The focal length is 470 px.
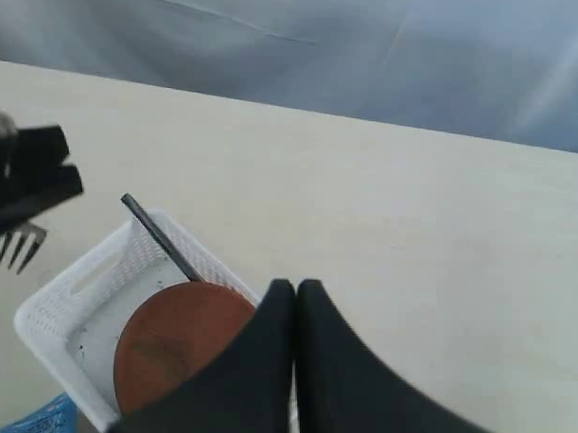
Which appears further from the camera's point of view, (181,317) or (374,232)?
(374,232)

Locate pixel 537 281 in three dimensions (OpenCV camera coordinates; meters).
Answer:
(0.272, 0.071, 0.522)

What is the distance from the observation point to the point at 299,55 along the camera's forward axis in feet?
2.835

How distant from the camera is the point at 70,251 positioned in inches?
19.33

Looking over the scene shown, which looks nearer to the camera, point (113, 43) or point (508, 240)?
point (508, 240)

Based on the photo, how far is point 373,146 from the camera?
1.922 ft

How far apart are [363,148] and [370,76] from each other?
35.2 centimetres

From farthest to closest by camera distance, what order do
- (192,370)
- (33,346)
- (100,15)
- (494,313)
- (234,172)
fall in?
(100,15), (234,172), (494,313), (192,370), (33,346)

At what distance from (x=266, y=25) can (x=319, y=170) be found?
39.2 cm

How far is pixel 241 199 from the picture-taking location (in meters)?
0.536

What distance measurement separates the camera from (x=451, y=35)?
2.534 ft

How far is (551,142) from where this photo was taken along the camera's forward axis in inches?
37.22

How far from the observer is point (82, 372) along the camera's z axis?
0.437m

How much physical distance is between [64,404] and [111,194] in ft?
0.744

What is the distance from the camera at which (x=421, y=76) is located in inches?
33.73

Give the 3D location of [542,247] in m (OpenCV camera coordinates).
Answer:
(0.289, 0.035, 0.542)

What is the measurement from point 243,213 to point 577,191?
409mm

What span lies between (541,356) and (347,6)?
0.585 metres

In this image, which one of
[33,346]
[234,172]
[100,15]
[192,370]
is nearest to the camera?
[33,346]

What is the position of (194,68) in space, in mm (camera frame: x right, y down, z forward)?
(-191, -299, 929)

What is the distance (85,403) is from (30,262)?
0.193 m

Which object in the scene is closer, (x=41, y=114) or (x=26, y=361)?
(x=26, y=361)

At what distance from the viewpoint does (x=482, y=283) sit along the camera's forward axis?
0.516 meters
